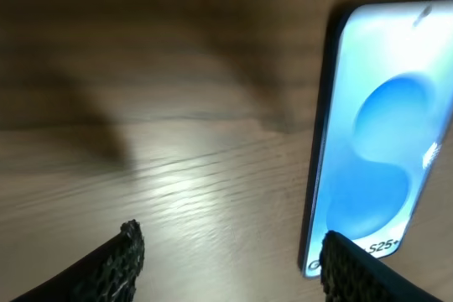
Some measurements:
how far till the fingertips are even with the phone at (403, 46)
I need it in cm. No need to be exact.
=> The phone at (403, 46) is 4 centimeters ahead.
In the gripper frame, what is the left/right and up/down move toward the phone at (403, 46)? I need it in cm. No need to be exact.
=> Move the gripper 7 centimeters right and 6 centimeters up.
